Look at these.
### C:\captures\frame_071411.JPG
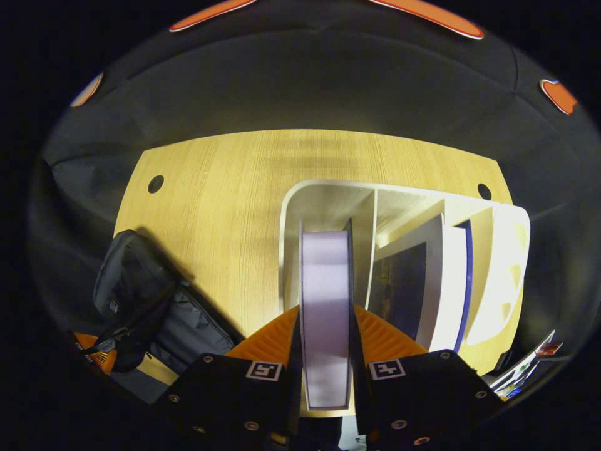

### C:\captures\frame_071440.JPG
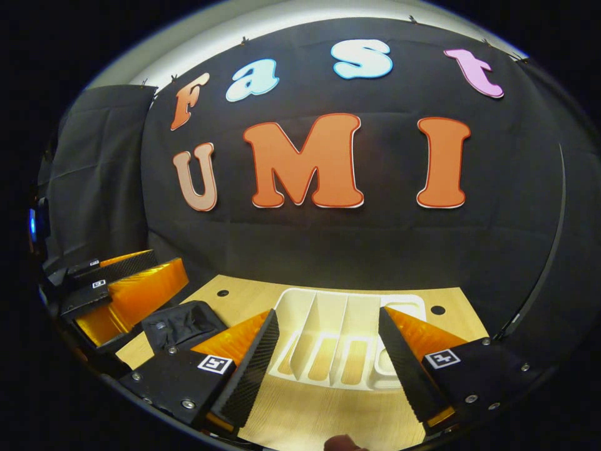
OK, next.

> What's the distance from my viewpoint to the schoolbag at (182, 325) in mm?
453
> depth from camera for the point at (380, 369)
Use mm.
236
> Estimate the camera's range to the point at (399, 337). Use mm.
96
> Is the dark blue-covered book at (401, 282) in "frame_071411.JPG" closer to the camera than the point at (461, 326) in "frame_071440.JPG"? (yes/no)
yes
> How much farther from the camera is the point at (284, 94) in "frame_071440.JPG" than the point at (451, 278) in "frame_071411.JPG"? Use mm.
378
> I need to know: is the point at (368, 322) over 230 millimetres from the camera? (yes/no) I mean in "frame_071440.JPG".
yes
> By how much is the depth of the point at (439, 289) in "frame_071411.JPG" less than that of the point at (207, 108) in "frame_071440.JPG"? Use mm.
481
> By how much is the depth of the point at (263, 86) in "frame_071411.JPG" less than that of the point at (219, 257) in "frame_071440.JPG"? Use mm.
610
